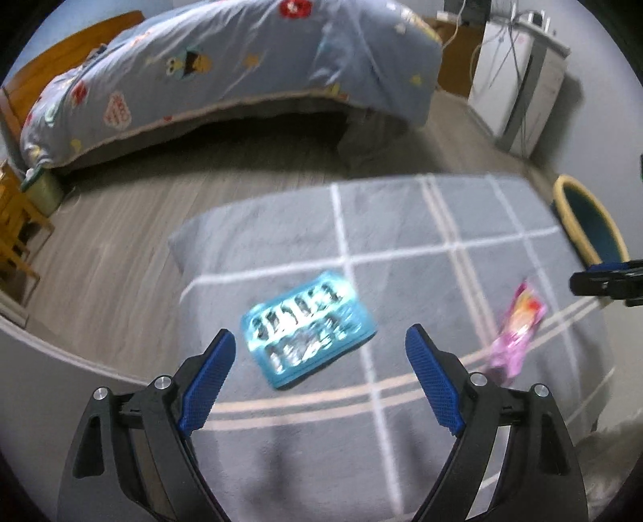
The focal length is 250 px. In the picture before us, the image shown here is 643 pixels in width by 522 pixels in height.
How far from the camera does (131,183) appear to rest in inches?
26.83

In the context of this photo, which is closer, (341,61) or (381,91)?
(341,61)

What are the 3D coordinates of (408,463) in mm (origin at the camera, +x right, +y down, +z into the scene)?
(67, 156, 138)

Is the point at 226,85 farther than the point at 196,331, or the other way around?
the point at 226,85

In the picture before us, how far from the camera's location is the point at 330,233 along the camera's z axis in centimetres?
24.9

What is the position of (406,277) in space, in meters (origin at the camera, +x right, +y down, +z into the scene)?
(0.080, 0.011, 0.225)

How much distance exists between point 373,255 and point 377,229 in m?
0.034

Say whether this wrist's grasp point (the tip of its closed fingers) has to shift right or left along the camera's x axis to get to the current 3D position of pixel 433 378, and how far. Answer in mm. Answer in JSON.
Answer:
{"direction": "right", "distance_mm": 42}

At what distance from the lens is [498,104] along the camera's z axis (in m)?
0.666

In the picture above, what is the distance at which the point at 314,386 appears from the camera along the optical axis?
0.175 m

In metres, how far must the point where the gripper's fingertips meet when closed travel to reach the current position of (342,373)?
0.073

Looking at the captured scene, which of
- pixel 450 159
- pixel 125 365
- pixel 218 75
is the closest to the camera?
pixel 125 365

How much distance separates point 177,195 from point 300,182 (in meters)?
0.373

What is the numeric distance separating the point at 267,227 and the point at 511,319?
0.867ft

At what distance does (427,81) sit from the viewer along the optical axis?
1.399ft

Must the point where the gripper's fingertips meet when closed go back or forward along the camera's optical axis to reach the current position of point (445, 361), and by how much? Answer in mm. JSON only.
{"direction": "back", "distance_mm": 51}

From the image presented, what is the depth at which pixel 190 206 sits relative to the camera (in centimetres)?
59.5

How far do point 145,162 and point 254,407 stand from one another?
102.4 centimetres

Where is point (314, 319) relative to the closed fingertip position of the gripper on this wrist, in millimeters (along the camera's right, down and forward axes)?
(-6, 8, 65)

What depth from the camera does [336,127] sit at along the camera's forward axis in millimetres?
781

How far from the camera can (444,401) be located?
6.8 cm

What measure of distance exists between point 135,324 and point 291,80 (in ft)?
2.203

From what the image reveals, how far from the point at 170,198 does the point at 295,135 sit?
0.454 meters

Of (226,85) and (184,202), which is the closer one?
(226,85)

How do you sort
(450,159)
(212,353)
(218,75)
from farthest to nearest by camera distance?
1. (450,159)
2. (218,75)
3. (212,353)

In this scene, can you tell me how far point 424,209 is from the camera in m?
0.267

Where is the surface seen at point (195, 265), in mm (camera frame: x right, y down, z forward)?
(-129, 0, 230)
